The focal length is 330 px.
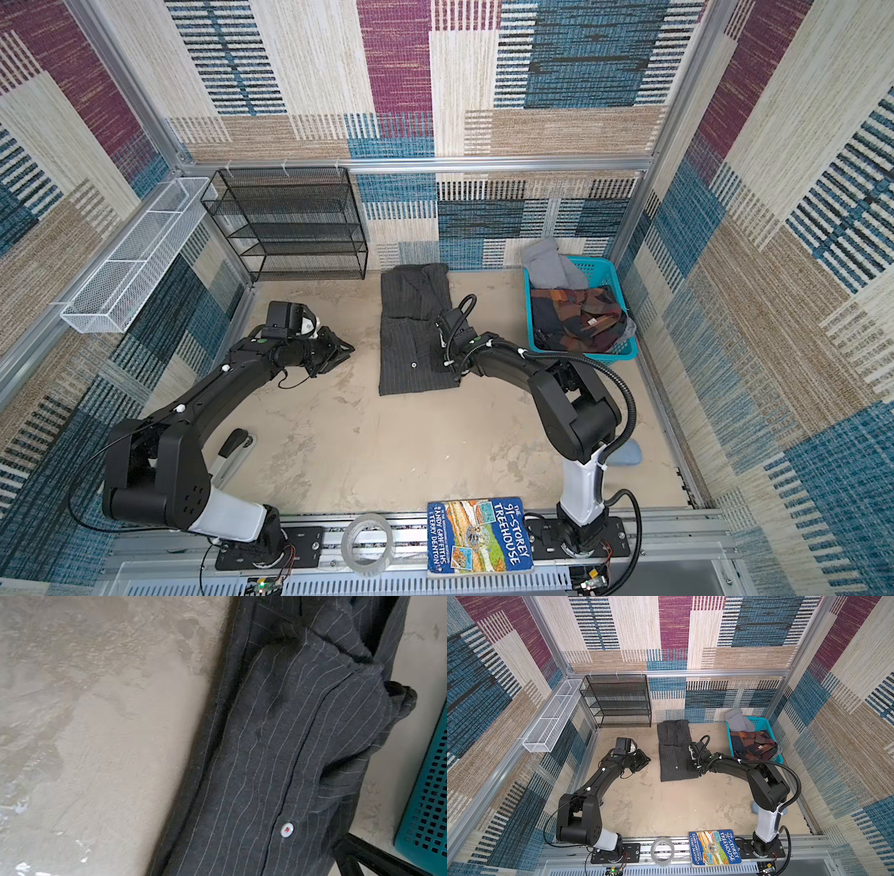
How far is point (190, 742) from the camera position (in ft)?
0.734

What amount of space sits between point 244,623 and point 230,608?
1.7cm

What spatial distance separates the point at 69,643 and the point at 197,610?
78 millimetres

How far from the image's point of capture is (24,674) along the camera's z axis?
159 mm

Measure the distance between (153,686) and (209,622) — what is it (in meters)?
0.055

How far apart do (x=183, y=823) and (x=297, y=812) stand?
0.095m

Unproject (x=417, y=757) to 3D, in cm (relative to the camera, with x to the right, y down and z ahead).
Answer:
(30.3, 3.0, 49.5)

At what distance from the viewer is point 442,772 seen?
0.476 meters

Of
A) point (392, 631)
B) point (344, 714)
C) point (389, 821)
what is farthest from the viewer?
point (389, 821)

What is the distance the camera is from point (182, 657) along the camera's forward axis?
0.208 m

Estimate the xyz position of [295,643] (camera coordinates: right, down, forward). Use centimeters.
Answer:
(4.4, -5.2, 20.0)

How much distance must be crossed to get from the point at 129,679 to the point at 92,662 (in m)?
0.021

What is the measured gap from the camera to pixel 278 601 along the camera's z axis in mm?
233

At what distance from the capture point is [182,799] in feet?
0.716

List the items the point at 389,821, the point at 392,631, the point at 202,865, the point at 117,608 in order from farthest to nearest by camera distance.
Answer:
the point at 389,821, the point at 392,631, the point at 202,865, the point at 117,608

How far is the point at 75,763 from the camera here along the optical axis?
0.588 ft

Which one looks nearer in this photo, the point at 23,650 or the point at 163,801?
the point at 23,650

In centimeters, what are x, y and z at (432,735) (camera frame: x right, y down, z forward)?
(34.2, 0.0, 51.8)

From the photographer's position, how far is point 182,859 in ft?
0.677

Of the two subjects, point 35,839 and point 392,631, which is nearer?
point 35,839

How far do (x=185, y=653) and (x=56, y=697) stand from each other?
0.252 feet

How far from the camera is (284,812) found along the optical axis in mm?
245

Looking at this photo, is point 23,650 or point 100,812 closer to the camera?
point 23,650
